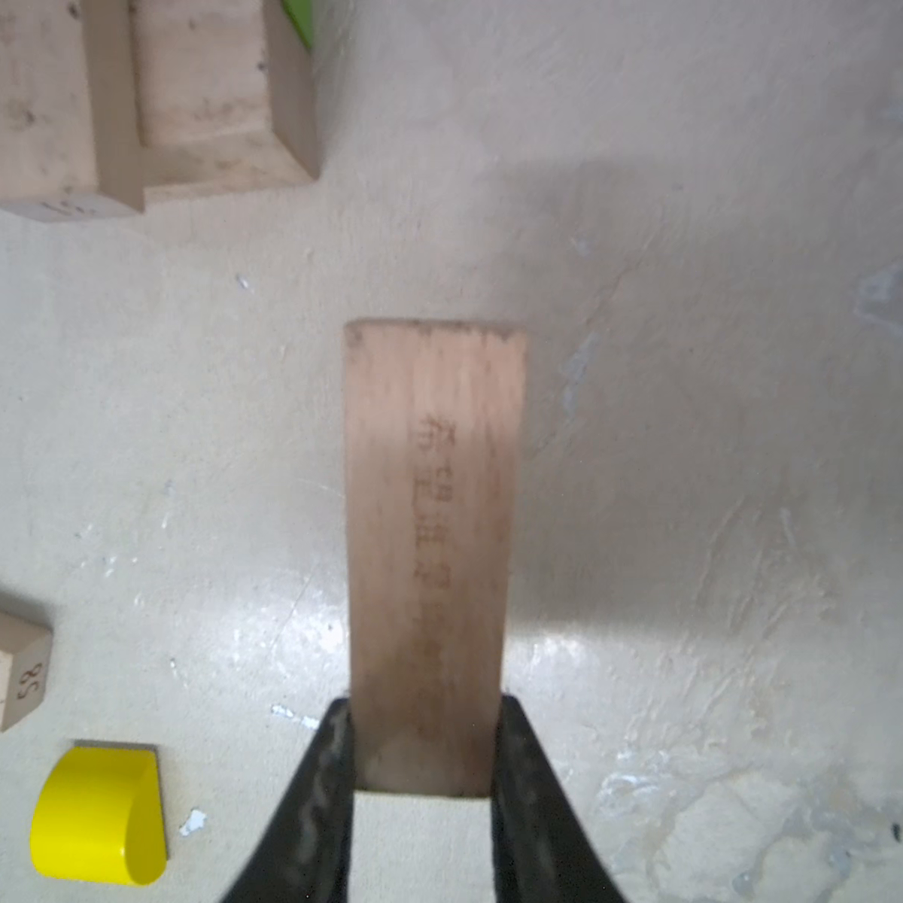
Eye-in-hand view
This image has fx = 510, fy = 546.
Q1. length the tan plank at (x=433, y=378) please
Reply in plain English.
A1. Probably 6.8 centimeters.

Q2. What's farther from the viewpoint: the yellow block at (x=96, y=832) or the tan plank at (x=433, y=378)? Reply in plain English.
A2. The farther one is the yellow block.

Q3. Give me the width of the tan plank at (x=433, y=378), please. Reply in plain English.
A3. Maybe 2.4 centimeters.

